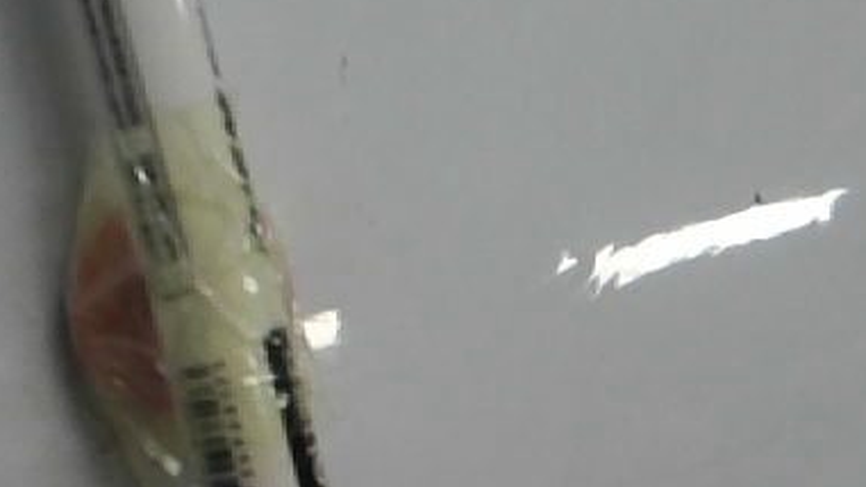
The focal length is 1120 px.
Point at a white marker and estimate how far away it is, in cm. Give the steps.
Location: (217, 283)
Edge pixels: (150, 293), (273, 261)
Apparent span = √((273 − 150)² + (293 − 261)²) = 127 px
Physical span ≈ 1.6 cm
Depth = focal length × physical span / apparent span = 1120 × 1.6 / 127 = 14.1 cm
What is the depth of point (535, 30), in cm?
18.7
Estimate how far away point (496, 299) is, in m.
0.181
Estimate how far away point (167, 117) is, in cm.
13.8
